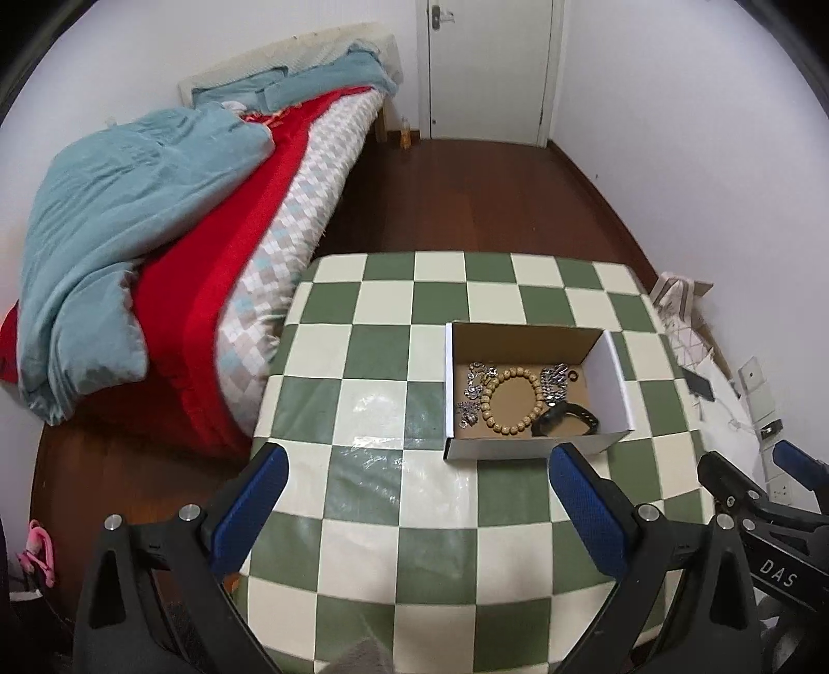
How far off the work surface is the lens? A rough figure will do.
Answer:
301 millimetres
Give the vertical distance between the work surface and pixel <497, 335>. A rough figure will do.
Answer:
51 millimetres
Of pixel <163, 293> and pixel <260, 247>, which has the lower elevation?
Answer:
Pixel <260, 247>
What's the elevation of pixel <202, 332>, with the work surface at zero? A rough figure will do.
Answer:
40 millimetres
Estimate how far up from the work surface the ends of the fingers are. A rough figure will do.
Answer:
173 millimetres
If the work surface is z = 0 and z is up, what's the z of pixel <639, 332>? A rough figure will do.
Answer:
0 millimetres
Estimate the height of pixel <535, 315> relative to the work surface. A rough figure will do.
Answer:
0 millimetres
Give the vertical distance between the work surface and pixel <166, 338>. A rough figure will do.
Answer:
44 millimetres
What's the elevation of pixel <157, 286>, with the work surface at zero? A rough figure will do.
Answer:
59 millimetres
